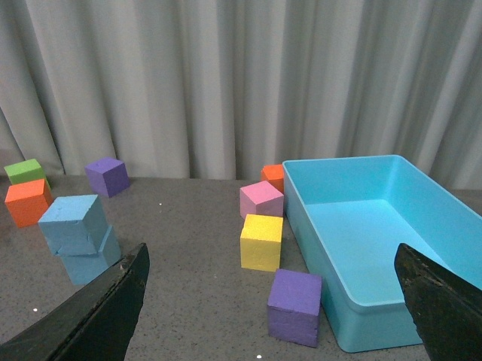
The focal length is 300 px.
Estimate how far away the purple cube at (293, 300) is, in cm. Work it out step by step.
True span ≈ 8.0 cm
Edges: (291, 341), (296, 271)
Span in pixels = √((296 - 291)² + (341 - 271)²) = 70 px
Depth = focal length · true span / span in pixels = 300 · 8.0 / 70 = 34.3 cm
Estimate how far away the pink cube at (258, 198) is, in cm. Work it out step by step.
True span ≈ 7.6 cm
Edges: (240, 199), (283, 198)
Span in pixels = √((283 - 240)² + (199 - 198)²) = 43 px
Depth = focal length · true span / span in pixels = 300 · 7.6 / 43 = 53.0 cm
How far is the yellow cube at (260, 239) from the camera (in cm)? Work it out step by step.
True span ≈ 8.1 cm
Edges: (258, 269), (262, 215)
Span in pixels = √((262 - 258)² + (269 - 215)²) = 54 px
Depth = focal length · true span / span in pixels = 300 · 8.1 / 54 = 45.0 cm
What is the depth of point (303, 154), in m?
0.727
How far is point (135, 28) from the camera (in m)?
0.533
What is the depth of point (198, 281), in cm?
43.5
